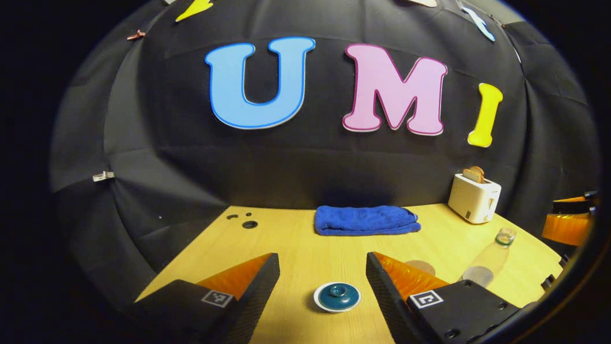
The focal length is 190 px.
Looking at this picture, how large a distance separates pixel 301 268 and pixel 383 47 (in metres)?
0.720

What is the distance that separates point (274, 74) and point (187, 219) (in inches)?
26.96

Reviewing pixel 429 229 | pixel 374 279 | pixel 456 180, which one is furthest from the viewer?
pixel 456 180

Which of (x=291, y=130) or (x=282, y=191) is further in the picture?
(x=282, y=191)

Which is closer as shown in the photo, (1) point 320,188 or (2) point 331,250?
(2) point 331,250

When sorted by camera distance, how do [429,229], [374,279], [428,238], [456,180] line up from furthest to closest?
[456,180] > [429,229] > [428,238] > [374,279]

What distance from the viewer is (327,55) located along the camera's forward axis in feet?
1.360

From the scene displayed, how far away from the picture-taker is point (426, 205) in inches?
24.72

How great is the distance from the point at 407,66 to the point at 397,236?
0.595 m

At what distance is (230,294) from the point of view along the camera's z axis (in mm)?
78

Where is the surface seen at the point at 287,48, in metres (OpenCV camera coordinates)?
(-0.059, -0.393, 0.404)

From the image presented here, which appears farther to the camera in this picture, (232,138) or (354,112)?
(232,138)

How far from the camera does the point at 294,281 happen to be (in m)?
0.333

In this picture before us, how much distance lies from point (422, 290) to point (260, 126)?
1.723 feet

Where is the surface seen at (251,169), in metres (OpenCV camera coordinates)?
(-0.181, -0.007, 0.592)

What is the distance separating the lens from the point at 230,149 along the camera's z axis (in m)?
0.553

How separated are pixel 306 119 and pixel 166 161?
545 millimetres

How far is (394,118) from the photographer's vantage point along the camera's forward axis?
484 millimetres

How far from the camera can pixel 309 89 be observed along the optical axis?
0.465m

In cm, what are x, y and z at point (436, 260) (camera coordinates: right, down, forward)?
(32.9, 26.0, 32.7)

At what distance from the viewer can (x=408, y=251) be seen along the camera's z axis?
39.1 centimetres

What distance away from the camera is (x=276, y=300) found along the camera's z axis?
0.275 metres

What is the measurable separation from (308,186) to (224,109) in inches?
15.31
